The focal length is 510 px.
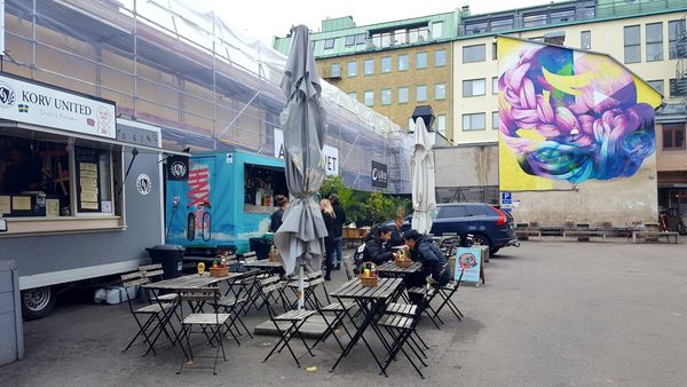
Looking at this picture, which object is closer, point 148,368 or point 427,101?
point 148,368

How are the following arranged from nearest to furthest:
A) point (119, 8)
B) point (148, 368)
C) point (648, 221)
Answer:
point (148, 368) → point (119, 8) → point (648, 221)

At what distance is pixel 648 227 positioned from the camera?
23.4 meters

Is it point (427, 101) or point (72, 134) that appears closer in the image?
point (72, 134)

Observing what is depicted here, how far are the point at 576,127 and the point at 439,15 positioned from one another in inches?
1004

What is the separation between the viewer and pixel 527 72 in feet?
87.0

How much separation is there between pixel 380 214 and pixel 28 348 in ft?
52.1

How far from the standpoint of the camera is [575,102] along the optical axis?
2553 centimetres

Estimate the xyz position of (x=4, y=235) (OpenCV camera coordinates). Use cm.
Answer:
(-447, 55, 671)

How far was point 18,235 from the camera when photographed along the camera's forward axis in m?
6.91

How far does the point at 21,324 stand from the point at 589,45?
145 ft

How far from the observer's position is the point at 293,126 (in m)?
6.32

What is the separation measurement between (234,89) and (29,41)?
20.1ft

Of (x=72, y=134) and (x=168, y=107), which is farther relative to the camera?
(x=168, y=107)

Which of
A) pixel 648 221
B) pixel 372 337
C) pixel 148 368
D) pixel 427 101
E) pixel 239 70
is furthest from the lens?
pixel 427 101

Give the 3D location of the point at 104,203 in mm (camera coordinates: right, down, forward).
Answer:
(-3993, 163, 8531)

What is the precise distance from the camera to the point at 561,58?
26.0 meters

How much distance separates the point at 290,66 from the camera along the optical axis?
20.9ft

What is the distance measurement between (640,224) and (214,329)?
23.4m

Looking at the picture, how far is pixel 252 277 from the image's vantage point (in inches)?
313

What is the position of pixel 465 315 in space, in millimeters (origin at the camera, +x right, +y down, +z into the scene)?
(1793, 1793, 7500)

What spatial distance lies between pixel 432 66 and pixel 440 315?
41.3 meters

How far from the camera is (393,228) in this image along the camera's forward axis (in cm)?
1274
